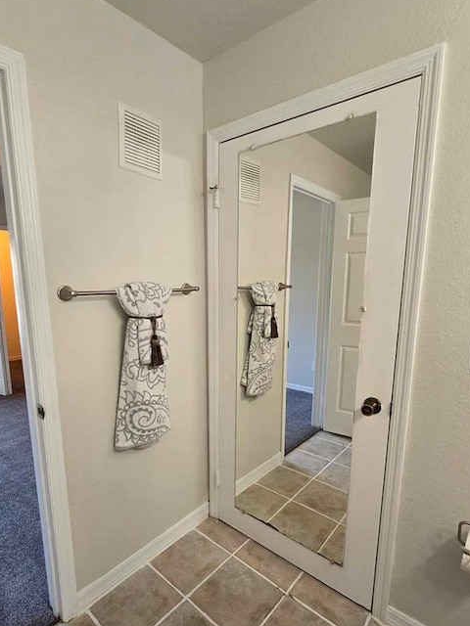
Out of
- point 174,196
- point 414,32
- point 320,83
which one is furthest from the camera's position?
point 174,196

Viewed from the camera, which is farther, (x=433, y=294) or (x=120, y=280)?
(x=120, y=280)

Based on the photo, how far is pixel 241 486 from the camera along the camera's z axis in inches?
70.9

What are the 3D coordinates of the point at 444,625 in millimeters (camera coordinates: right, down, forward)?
(775, 1167, 1188)

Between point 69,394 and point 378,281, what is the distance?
1.25 meters

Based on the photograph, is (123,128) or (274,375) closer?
(123,128)

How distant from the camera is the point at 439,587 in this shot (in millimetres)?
1192

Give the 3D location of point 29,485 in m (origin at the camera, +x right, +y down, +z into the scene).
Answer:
(-1.44, 1.22, 2.21)

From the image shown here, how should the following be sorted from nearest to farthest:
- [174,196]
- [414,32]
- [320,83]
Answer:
[414,32] → [320,83] → [174,196]

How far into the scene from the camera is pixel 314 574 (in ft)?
4.95

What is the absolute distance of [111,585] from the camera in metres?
1.44

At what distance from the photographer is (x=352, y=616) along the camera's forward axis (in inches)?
52.6

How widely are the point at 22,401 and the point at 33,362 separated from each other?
3258 mm

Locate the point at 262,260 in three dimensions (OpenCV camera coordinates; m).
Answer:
(0.14, -0.25, 1.69)

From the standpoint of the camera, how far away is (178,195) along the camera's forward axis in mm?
1622

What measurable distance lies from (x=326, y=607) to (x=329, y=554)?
0.66 feet

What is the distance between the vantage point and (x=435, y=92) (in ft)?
3.60

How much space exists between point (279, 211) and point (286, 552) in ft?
5.56

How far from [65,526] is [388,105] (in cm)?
198

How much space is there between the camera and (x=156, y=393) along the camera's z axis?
1453 mm

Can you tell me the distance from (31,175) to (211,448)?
5.09 feet

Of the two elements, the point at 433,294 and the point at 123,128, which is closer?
the point at 433,294

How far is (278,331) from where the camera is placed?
1687mm
